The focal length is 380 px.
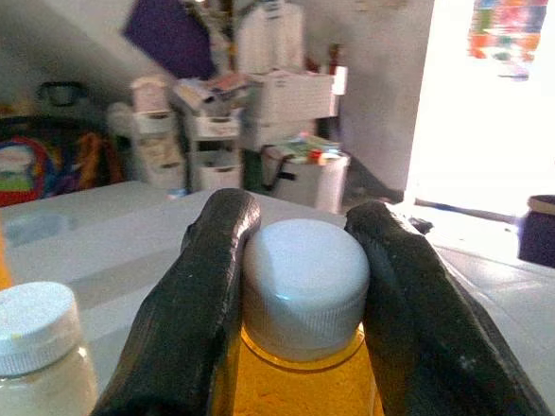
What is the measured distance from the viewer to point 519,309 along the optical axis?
1.339 ft

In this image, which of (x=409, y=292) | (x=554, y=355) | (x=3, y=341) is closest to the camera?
(x=409, y=292)

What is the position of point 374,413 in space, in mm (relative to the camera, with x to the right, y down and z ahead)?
(22, 46, 86)

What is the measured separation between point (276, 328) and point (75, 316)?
0.378 feet

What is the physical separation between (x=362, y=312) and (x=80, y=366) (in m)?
0.134

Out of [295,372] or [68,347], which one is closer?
[295,372]

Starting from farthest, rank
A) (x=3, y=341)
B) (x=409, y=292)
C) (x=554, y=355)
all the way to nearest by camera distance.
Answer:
(x=554, y=355), (x=3, y=341), (x=409, y=292)

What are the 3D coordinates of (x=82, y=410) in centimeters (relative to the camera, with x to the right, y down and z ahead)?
(-8.0, 8.4, 15.6)

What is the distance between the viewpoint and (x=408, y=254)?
71mm

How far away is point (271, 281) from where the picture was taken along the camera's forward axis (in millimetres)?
74

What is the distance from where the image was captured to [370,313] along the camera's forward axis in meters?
0.079

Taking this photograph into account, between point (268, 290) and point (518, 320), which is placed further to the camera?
point (518, 320)

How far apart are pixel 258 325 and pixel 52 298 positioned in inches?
4.57

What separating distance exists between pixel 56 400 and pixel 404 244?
0.147m

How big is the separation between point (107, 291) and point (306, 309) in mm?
386

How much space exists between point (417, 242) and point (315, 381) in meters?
0.037

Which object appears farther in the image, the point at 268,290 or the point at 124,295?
the point at 124,295

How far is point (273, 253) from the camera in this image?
8.0 cm

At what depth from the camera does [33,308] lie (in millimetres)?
146

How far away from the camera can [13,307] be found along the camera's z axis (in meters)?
0.146

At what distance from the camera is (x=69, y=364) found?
0.494 feet

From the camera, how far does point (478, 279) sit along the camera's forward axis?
1.512 feet

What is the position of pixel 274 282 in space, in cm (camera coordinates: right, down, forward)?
(-0.1, 1.4, 7.4)
